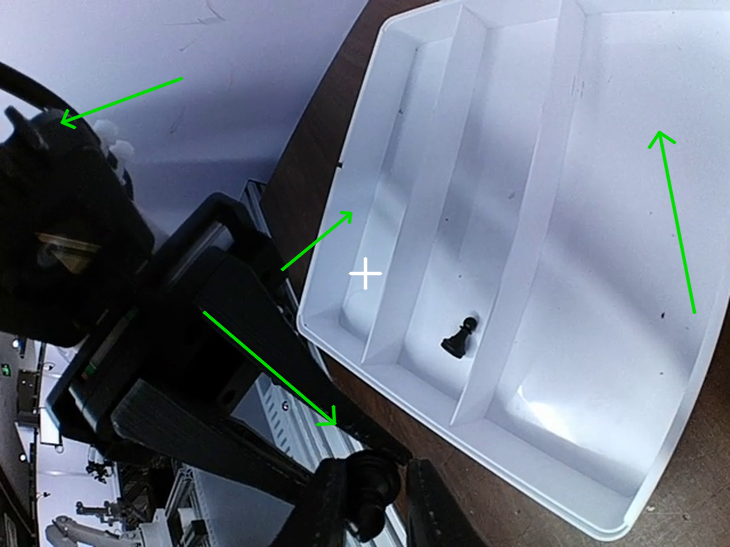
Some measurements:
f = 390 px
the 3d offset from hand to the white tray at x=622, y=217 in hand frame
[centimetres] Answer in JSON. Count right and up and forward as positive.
{"right_cm": 12.2, "up_cm": 4.6, "forward_cm": 9.7}
